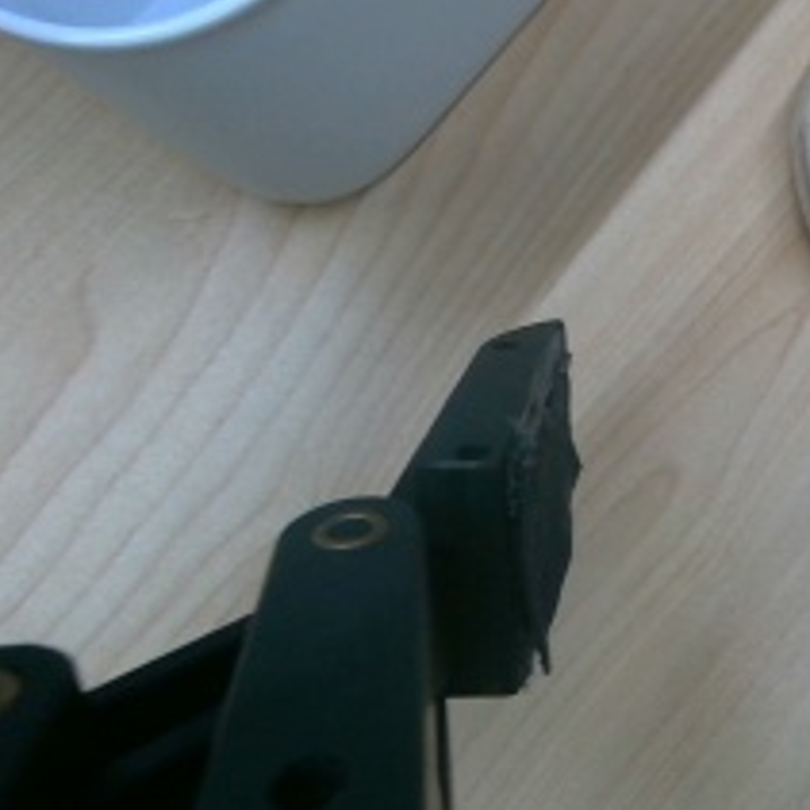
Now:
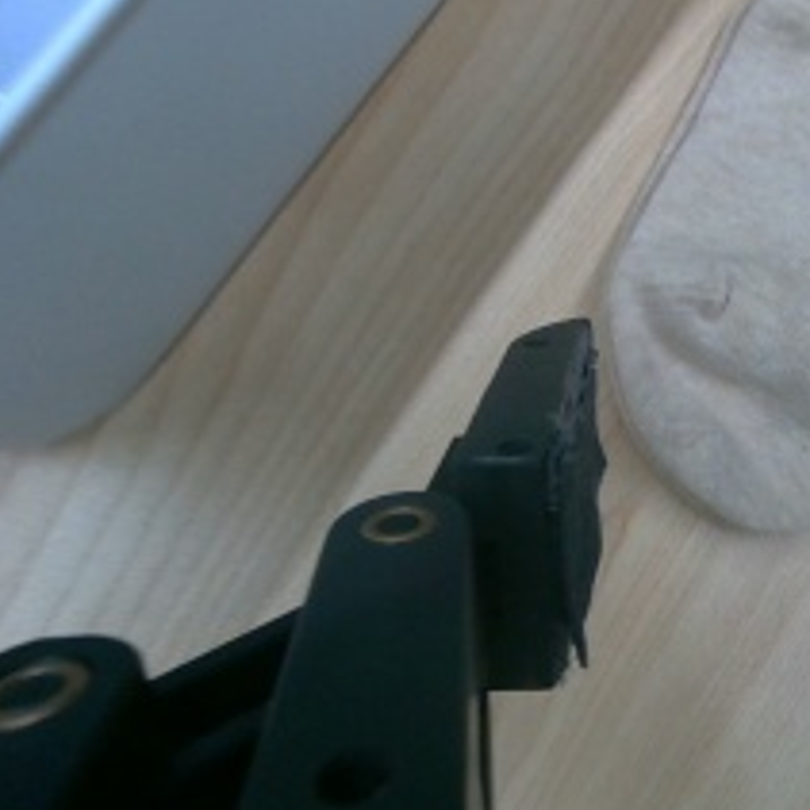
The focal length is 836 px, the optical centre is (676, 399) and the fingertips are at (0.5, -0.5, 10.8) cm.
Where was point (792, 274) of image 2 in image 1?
out of view
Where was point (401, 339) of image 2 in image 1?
[615, 147]
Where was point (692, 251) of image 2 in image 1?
out of view
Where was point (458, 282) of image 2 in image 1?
[668, 100]
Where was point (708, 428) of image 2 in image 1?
out of view
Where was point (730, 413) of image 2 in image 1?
out of view
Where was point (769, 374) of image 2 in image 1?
out of view
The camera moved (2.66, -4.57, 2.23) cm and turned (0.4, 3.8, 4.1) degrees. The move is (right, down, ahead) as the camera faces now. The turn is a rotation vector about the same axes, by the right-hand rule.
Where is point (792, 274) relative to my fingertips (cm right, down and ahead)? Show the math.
Match in image 1: out of view, so can't triangulate
Depth ≈ 18.7 cm
Right of the camera = (x - centre x) × depth / focal length = (792 - 676) × 18.7 / 836 = 2.6 cm
Down from the camera = (y - centre y) × depth / focal length = (274 - 399) × 18.7 / 836 = -2.8 cm
From the fingertips = (right, down, depth) - fingertips = (2.6, -2.8, 18.7) - (0.5, -0.5, 10.8) = (2.1, -2.3, 7.9) cm
Between the fingers? no
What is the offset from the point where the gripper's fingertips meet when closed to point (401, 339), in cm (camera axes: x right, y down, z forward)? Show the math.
Match in image 1: (615, 147)
Lens distortion: small
Without the rotation = (615, 147) rotated by (-0.4, -3.8, -4.1) degrees = (541, 158)
Disparity in y = 158 - 339 = -181 px
Pixels from centre = 158 - 399 = -241 px
Depth = (focal length × move down - pixels from centre × move ahead) / disparity = (836 × (-4.57) - (-241) × 2.23) / (-181) = (-3820.52 - (-537.43)) / (-181) = -3283.09 / (-181) = 18.1 cm
Right of the camera = (x - centre x) × depth / focal length = (401 - 676) × 18.1 / 836 = -6.0 cm
Down from the camera = (y - centre y) × depth / focal length = (339 - 399) × 18.1 / 836 = -1.3 cm
From the fingertips = (right, down, depth) - fingertips = (-6.0, -1.3, 18.1) - (0.5, -0.5, 10.8) = (-6.5, -0.8, 7.3) cm
Between the fingers? no
